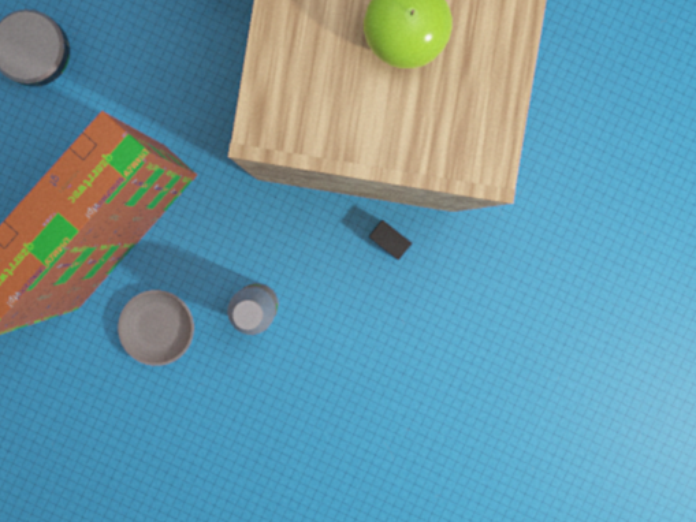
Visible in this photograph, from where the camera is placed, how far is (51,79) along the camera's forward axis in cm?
102.7

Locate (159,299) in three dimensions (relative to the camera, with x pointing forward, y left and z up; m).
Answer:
(1.047, 0.223, -0.046)

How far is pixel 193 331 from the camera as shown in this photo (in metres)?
1.039

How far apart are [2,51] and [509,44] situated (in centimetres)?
59.9

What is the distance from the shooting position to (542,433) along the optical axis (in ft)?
3.520

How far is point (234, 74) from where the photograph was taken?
3.437 feet

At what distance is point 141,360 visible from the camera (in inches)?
40.86

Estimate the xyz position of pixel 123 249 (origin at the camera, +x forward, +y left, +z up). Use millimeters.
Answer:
(1004, 255, 13)

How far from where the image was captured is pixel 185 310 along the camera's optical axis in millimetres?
1041

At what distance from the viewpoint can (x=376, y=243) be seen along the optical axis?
1.056m

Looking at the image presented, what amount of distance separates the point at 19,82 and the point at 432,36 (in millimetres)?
562

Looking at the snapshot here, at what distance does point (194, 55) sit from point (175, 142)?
0.106m

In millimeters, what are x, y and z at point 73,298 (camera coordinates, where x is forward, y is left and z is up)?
(968, 301, -41)

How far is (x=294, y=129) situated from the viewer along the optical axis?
28.50 inches

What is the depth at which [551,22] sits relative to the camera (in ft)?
3.467
